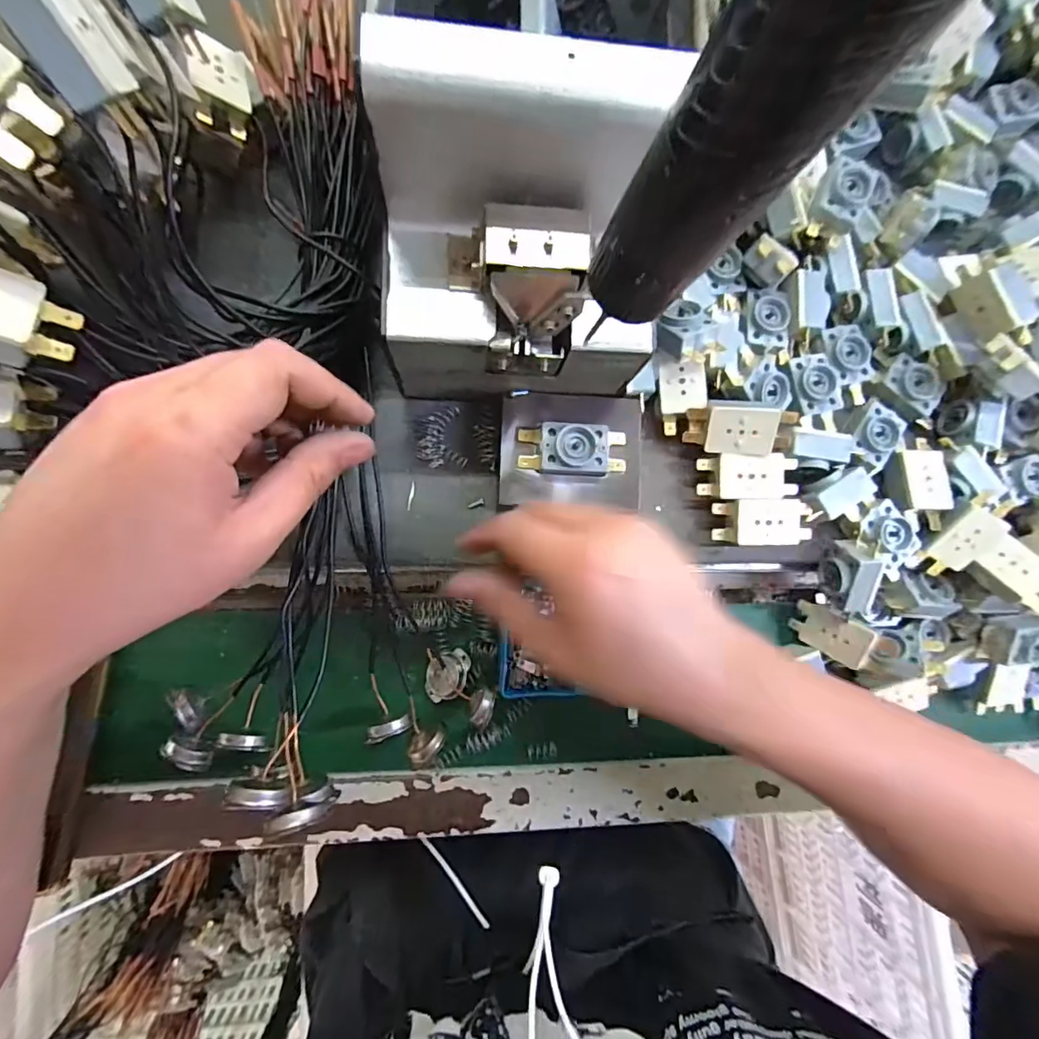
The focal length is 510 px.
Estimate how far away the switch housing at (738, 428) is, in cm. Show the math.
Edges: (681, 432), (779, 435)
True size ≈ 5.7 cm
Size in the image = √((779 − 681)² + (435 − 432)²) = 98 px
Depth = focal length × true size / size in the image = 510 × 5.7 / 98 = 29.7 cm
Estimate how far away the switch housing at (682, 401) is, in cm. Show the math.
Edges: (673, 361), (673, 436)
True size ≈ 4.5 cm
Size in the image = 436 − 361 = 75 px
Depth = focal length × true size / size in the image = 510 × 4.5 / 75 = 30.6 cm
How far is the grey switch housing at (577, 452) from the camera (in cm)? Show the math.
Edges: (516, 440), (626, 444)
True size ≈ 6.2 cm
Size in the image = √((626 − 516)² + (444 − 440)²) = 110 px
Depth = focal length × true size / size in the image = 510 × 6.2 / 110 = 28.7 cm
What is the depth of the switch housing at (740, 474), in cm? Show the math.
Edges: (695, 487), (797, 484)
True size ≈ 6.2 cm
Size in the image = √((797 − 695)² + (487 − 484)²) = 102 px
Depth = focal length × true size / size in the image = 510 × 6.2 / 102 = 31.0 cm
